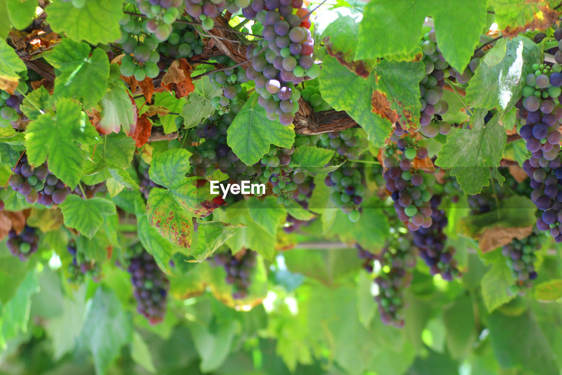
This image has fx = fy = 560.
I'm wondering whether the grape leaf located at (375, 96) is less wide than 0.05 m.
No.
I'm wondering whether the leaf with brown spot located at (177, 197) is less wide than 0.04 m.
No.
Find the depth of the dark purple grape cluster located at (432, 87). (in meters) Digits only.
0.566
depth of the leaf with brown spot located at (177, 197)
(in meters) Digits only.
0.634
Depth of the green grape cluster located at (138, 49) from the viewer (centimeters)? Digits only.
55.2
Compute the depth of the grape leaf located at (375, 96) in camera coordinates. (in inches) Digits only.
22.2
